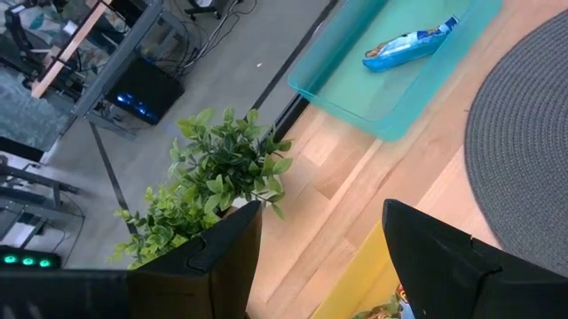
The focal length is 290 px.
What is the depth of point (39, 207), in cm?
267.2
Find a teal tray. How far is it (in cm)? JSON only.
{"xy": [379, 101], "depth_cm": 41.2}
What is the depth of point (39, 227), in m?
2.852
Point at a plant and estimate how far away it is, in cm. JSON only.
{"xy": [225, 168], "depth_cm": 36.4}
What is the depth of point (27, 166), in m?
4.428
